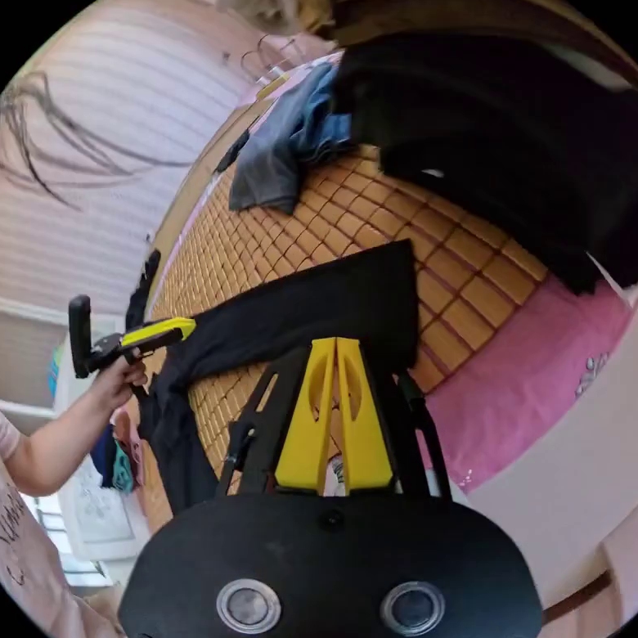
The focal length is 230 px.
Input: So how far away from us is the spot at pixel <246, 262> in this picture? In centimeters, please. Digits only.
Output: 41.7
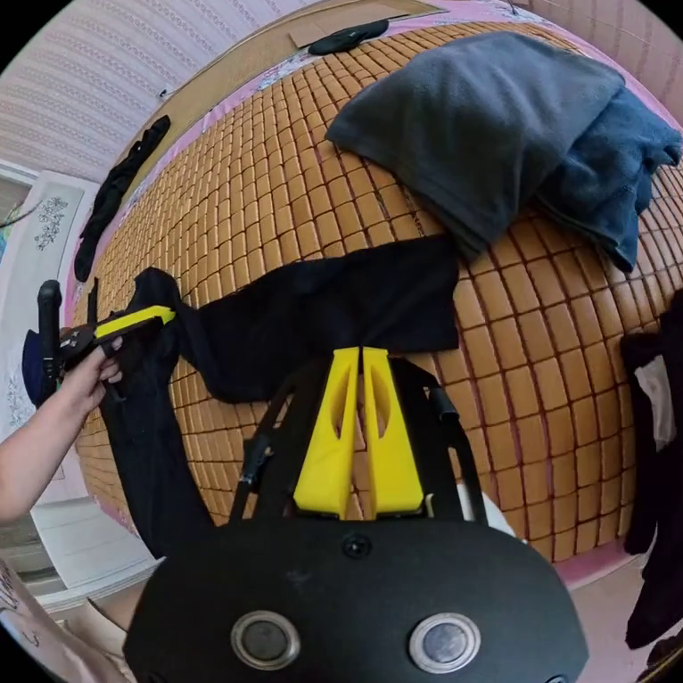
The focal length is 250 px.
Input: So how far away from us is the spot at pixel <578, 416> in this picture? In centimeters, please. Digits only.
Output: 14.9
